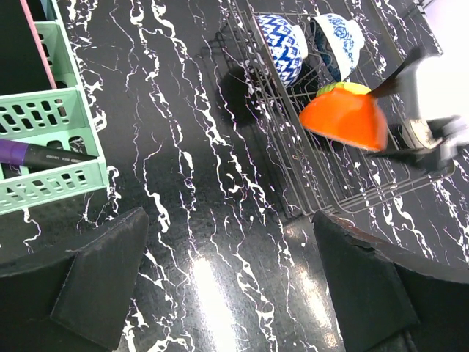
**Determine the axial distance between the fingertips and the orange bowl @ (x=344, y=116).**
~181 mm

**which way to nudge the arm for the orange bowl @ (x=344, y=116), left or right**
right

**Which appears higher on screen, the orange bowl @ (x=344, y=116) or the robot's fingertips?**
the orange bowl @ (x=344, y=116)

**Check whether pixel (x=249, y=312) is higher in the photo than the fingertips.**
no

